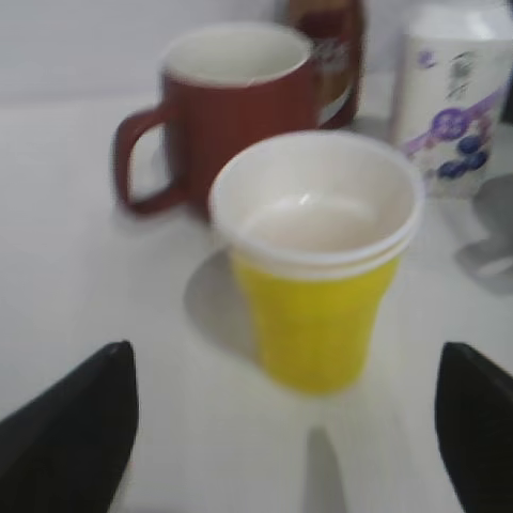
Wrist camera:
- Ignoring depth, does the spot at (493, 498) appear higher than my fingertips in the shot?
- No
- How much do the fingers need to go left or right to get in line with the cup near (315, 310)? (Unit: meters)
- Right: 0.011 m
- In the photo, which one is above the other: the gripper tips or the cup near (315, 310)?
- The cup near (315, 310)
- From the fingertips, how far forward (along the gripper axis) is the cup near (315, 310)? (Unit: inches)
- 2.0 in
